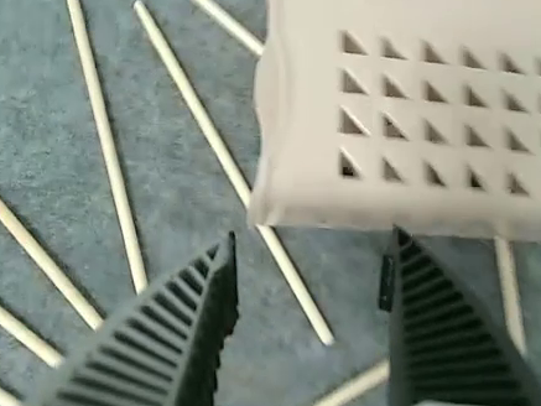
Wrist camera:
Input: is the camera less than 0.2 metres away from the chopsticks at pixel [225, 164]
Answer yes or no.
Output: no
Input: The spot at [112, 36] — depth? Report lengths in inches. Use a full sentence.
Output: The spot at [112, 36] appears at a camera distance of 11.1 inches.
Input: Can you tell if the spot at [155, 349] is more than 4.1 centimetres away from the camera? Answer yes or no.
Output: yes
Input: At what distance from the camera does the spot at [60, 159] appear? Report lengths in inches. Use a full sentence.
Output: The spot at [60, 159] lies at roughly 10.5 inches from the camera.
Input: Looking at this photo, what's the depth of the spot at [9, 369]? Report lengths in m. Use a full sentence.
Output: From the viewpoint of this photo, the spot at [9, 369] is 0.245 metres away.
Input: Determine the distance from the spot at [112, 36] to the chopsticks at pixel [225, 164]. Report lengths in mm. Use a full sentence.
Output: The chopsticks at pixel [225, 164] lies at a distance from the spot at [112, 36] of about 88 millimetres.
